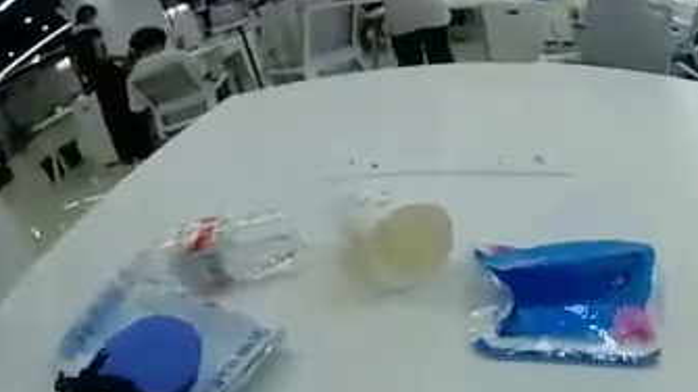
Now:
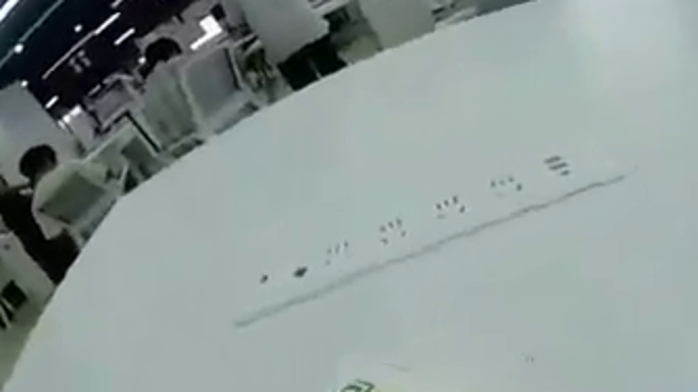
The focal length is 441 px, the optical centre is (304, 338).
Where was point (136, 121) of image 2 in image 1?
[245, 38]
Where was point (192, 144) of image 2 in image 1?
[296, 77]
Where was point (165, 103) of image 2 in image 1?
[282, 32]
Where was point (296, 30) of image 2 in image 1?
[420, 12]
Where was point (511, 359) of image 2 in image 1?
[471, 219]
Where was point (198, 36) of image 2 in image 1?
out of view
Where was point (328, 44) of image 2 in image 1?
[443, 35]
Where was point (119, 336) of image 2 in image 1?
[236, 172]
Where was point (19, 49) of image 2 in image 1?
out of view
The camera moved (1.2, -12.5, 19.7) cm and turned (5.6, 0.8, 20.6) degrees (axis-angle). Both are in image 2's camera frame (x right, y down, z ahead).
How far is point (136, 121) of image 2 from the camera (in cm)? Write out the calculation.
In image 1: (245, 38)
Lens distortion: too large to triangulate
Estimated depth ≈ 292.1 cm
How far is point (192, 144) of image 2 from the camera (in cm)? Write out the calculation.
In image 1: (296, 77)
Lens distortion: too large to triangulate
Estimated depth ≈ 203.6 cm
